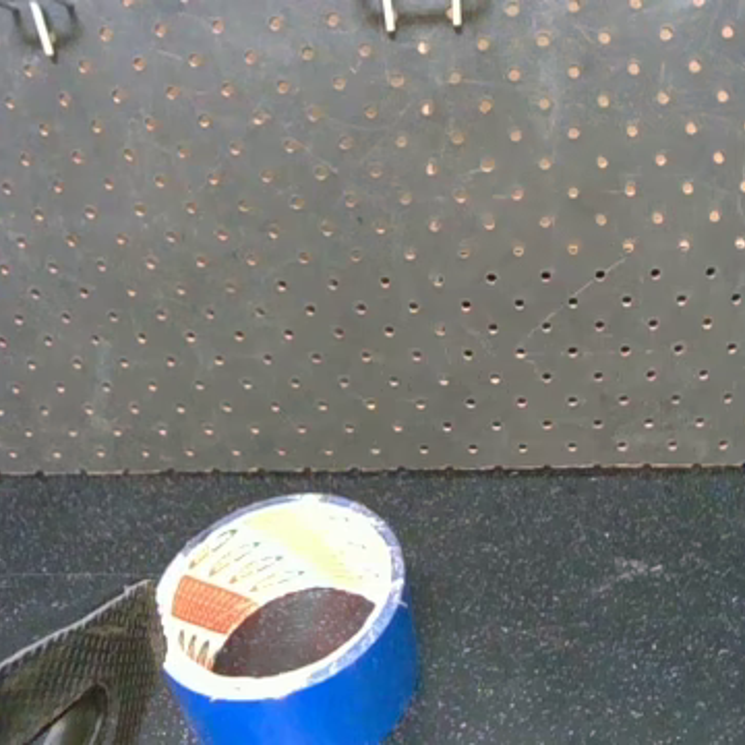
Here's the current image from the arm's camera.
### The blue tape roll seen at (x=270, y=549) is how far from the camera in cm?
27.4 cm

